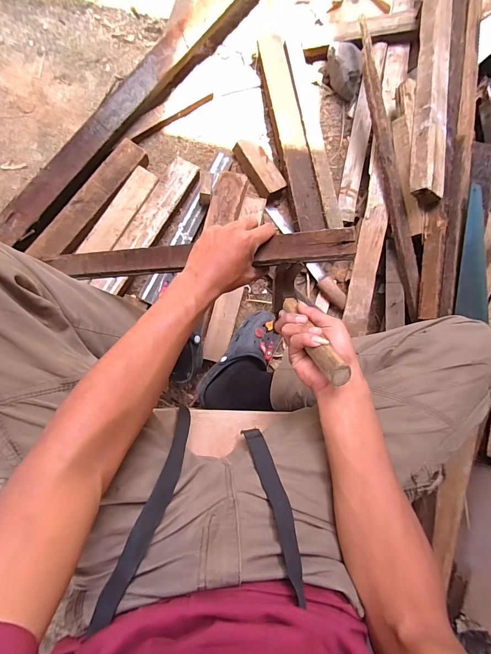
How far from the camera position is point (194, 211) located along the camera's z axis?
786mm

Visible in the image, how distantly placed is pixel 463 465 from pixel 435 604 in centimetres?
40.4

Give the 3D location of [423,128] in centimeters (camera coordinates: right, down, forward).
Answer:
(37.7, -42.1, 72.2)

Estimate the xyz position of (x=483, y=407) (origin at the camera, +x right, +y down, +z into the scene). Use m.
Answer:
(0.326, 0.111, 0.466)

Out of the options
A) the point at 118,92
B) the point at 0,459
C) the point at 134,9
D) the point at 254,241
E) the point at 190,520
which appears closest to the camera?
the point at 0,459

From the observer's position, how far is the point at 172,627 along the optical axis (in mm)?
277

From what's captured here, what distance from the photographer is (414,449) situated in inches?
17.10

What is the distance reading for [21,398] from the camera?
318mm

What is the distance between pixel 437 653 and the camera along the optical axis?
0.280m

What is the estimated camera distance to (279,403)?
61.1cm

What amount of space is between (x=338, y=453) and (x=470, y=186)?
651mm

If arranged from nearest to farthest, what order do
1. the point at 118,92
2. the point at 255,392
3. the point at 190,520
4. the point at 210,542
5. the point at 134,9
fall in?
the point at 210,542, the point at 190,520, the point at 255,392, the point at 118,92, the point at 134,9

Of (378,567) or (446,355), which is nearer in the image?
(378,567)

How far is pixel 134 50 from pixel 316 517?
3.550ft

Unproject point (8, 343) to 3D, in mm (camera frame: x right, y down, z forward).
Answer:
(-220, 16, 317)

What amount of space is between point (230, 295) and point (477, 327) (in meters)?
0.461

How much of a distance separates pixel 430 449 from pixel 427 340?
153 mm

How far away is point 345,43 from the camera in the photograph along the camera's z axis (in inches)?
33.34

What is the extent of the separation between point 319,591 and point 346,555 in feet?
0.162

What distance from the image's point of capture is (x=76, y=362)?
0.374m

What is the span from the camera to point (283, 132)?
0.823 metres

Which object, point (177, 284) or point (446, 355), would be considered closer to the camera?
point (177, 284)

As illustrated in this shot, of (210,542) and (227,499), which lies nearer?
(210,542)
